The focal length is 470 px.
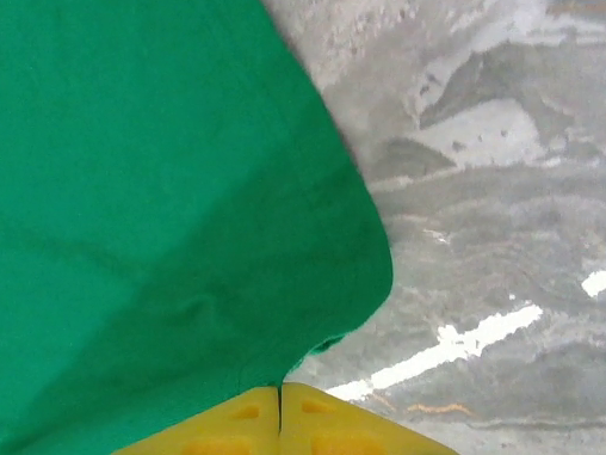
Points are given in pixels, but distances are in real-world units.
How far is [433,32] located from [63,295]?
19.0 cm

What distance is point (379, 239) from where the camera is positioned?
0.161 m

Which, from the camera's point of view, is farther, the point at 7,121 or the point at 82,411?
the point at 82,411

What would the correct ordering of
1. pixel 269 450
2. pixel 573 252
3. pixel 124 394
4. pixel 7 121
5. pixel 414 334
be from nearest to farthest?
pixel 269 450 → pixel 573 252 → pixel 414 334 → pixel 7 121 → pixel 124 394

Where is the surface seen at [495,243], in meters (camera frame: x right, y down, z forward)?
(0.061, 0.005, 0.151)

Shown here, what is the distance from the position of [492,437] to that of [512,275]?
0.064 metres

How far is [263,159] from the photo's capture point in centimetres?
16.5

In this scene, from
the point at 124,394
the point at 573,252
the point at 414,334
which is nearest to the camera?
the point at 573,252

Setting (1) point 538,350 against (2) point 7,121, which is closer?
(1) point 538,350

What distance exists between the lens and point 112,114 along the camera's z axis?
0.576 ft

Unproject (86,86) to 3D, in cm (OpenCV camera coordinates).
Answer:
(-8.4, -5.5, 17.6)

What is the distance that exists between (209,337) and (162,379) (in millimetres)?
36

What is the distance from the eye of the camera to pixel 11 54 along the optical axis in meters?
0.182

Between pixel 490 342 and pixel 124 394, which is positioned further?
pixel 124 394

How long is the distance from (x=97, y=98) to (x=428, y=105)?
0.402ft

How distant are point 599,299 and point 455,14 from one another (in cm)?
9.6

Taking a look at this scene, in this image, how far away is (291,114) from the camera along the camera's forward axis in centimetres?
15.8

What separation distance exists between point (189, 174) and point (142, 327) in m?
0.077

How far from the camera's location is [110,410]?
22.3cm

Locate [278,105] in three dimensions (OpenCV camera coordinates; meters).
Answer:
(-0.008, -0.041, 0.158)

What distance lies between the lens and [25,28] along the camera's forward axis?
17.6 cm

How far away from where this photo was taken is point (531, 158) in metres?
0.141

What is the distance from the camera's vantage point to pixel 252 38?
153 mm
